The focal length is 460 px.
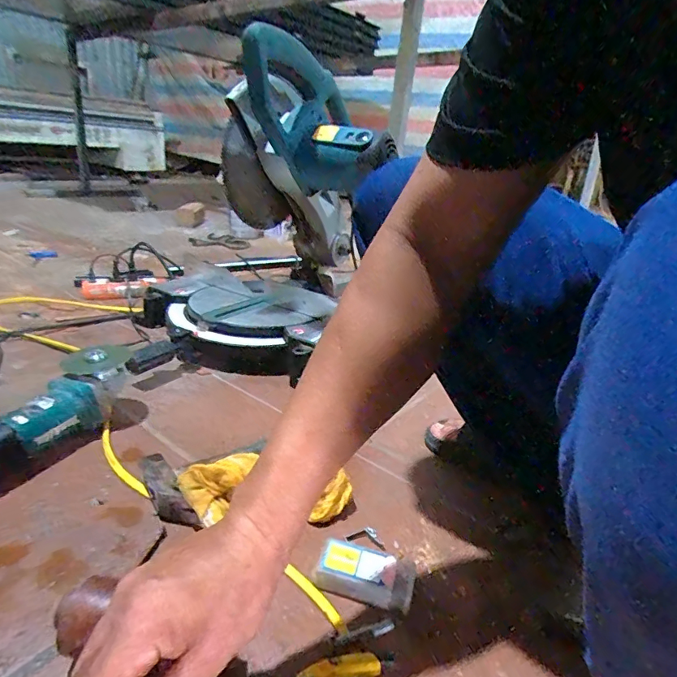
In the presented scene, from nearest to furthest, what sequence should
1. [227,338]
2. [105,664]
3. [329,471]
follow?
[105,664] → [329,471] → [227,338]

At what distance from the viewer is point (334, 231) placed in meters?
0.990

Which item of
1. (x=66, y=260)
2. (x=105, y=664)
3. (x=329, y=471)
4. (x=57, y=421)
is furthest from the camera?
(x=66, y=260)

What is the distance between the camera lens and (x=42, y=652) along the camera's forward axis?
1.197 feet

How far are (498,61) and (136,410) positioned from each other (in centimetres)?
62.4

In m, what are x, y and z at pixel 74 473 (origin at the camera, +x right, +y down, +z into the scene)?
(-0.320, 0.163, 0.556)

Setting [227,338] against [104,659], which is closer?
[104,659]

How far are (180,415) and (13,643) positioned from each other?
1.204 ft

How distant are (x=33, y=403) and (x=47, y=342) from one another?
0.364 meters

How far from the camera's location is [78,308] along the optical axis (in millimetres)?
1042

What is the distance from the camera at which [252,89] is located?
72.5 cm

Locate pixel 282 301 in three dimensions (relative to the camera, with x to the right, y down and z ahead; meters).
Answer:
(-0.118, -0.077, 0.957)

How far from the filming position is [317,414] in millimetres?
321

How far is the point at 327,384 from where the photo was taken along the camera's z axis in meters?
0.325

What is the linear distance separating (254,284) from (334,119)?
0.368 metres

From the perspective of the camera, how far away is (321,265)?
3.577 ft

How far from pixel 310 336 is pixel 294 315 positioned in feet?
0.309

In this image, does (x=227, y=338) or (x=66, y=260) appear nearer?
(x=227, y=338)

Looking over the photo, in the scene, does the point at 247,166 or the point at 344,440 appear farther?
the point at 247,166

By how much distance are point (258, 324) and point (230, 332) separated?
56 millimetres

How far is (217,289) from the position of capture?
998 mm

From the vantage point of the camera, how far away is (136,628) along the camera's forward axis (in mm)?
239

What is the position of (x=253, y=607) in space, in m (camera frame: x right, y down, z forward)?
(-0.050, 0.159, 0.271)
